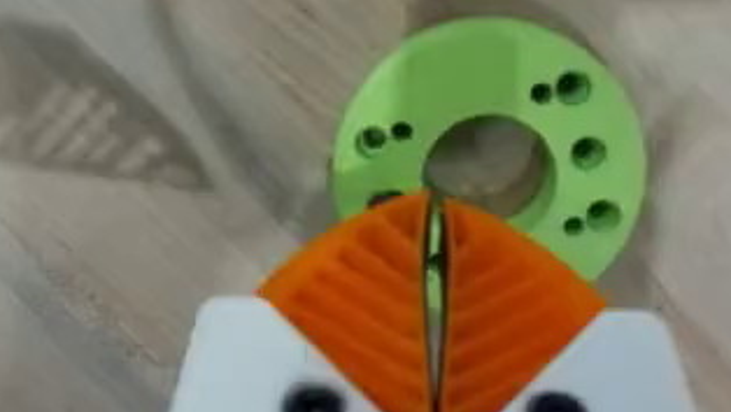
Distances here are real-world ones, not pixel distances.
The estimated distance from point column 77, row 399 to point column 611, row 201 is 18.2 cm.
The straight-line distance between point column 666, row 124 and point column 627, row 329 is 11.3 cm.
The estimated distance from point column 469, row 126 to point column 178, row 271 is 10.1 cm.
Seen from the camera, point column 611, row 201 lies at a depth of 23.9 cm.
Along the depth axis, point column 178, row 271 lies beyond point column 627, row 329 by 11.9 cm.
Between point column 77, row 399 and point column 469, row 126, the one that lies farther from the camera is point column 77, row 399.
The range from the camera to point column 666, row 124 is 24.5 cm.
